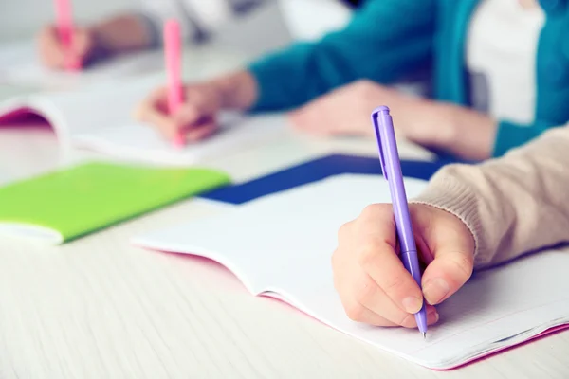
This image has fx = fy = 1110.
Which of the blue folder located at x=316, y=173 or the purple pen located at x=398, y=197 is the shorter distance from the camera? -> The purple pen is closer.
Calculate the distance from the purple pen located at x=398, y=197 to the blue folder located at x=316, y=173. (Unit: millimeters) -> Close to 242 millimeters.
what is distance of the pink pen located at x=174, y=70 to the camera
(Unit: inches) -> 40.5 inches.
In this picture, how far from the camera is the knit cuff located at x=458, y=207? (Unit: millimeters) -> Approximately 732 millimeters.
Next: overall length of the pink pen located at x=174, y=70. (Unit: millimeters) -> It comes to about 115 millimeters.
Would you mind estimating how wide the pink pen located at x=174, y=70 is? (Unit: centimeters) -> Looks like 1.3 centimeters.
